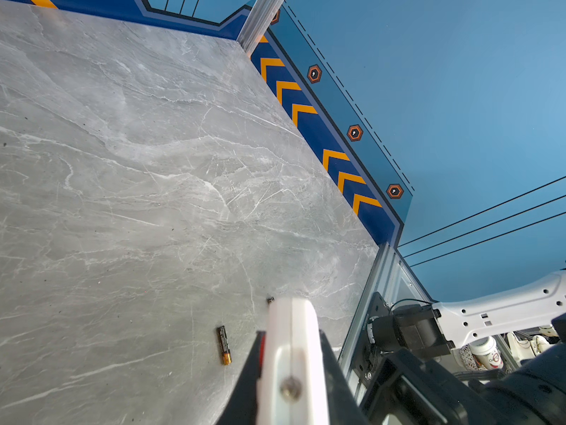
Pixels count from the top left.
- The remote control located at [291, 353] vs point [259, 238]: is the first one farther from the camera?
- No
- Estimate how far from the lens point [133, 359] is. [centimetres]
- Roughly 26.1 centimetres
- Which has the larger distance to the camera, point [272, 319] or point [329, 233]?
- Point [329, 233]
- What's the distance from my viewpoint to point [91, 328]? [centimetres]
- Roughly 25.0 centimetres
